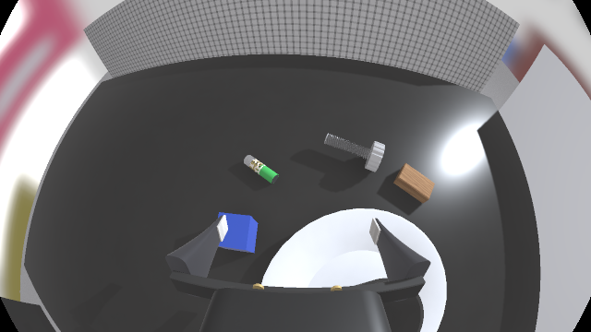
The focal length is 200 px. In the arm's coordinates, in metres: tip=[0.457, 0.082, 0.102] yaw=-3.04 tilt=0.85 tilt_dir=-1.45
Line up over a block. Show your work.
Block: at (239, 232)
Spot straight below the gripper: (299, 240)
Gap right in the picture: about -0.061 m
Gap up in the picture: about 0.002 m
Picture right, in the arm's axes = (cos(yaw), sin(yaw)) = (cos(-3.04), sin(-3.04)) = (-0.995, -0.101)
Picture up, in the arm's axes = (-sin(yaw), cos(yaw)) = (0.101, -0.995)
Move = gap right * picture right + gap up * picture up = -0.061 * (-0.995, -0.101) + 0.002 * (0.101, -0.995) = (0.061, 0.004) m
Goal = tip + move = (0.457, 0.082) + (0.061, 0.004) = (0.518, 0.086) m
Distance to move = sqrt(0.061^2 + 0.004^2) = 0.061 m
Lined up already (within 0.02 m)? 0.061 >= 0.02, so no
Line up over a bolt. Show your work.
Bolt: at (372, 157)
Spot straight below the gripper: (299, 240)
Gap right in the picture: about 0.088 m
Gap up in the picture: about 0.095 m
Picture right, in the arm's axes = (cos(yaw), sin(yaw)) = (cos(-3.04), sin(-3.04)) = (-0.995, -0.101)
Picture up, in the arm's axes = (-sin(yaw), cos(yaw)) = (0.101, -0.995)
Move = gap right * picture right + gap up * picture up = 0.088 * (-0.995, -0.101) + 0.095 * (0.101, -0.995) = (-0.078, -0.103) m
Goal = tip + move = (0.457, 0.082) + (-0.078, -0.103) = (0.379, -0.021) m
Distance to move = sqrt((-0.078)^2 + (-0.103)^2) = 0.129 m
Lined up already (within 0.02 m)? 0.129 >= 0.02, so no
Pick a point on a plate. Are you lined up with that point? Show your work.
Plate: at (355, 258)
Spot straight below the gripper: (299, 240)
Gap right in the picture: about 0.062 m
Gap up in the picture: about -0.020 m
Picture right, in the arm's axes = (cos(yaw), sin(yaw)) = (cos(-3.04), sin(-3.04)) = (-0.995, -0.101)
Picture up, in the arm's axes = (-sin(yaw), cos(yaw)) = (0.101, -0.995)
Move = gap right * picture right + gap up * picture up = 0.062 * (-0.995, -0.101) + (-0.020) * (0.101, -0.995) = (-0.064, 0.014) m
Goal = tip + move = (0.457, 0.082) + (-0.064, 0.014) = (0.393, 0.096) m
Distance to move = sqrt((-0.064)^2 + 0.014^2) = 0.066 m
Lined up (within 0.02 m)? 0.066 >= 0.02, so no
